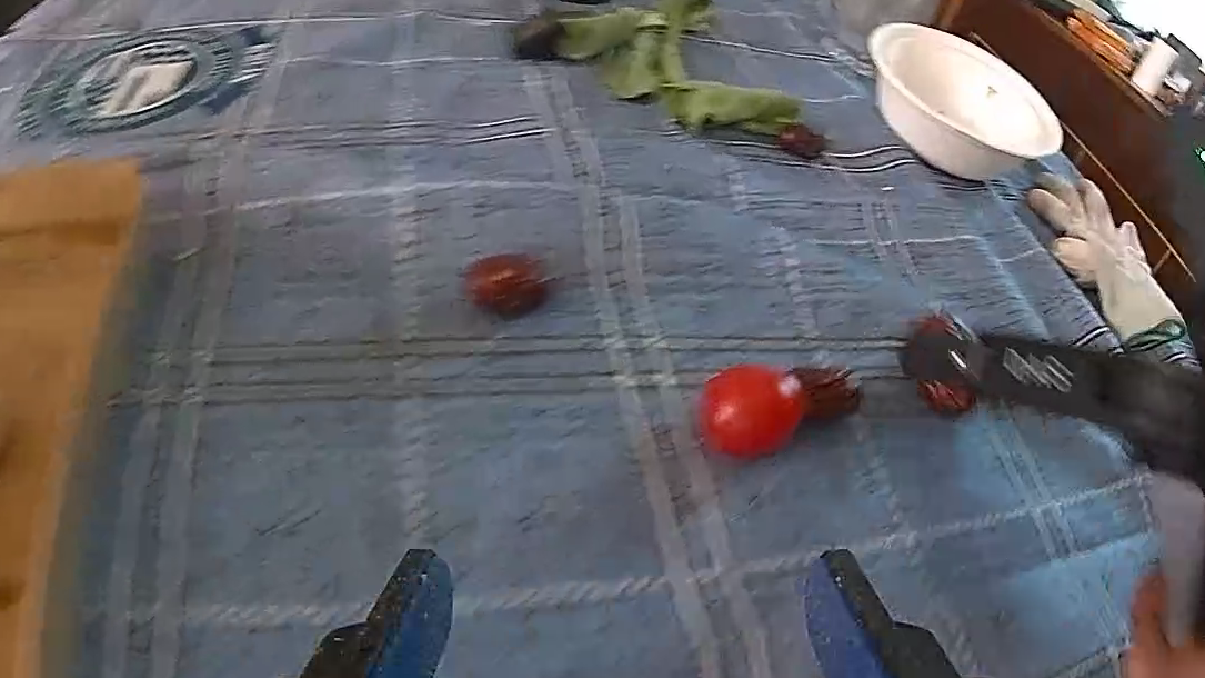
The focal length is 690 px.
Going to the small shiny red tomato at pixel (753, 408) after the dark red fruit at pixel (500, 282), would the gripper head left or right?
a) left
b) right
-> b)
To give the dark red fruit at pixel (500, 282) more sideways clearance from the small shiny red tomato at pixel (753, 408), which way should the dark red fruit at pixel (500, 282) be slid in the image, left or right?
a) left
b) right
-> a)
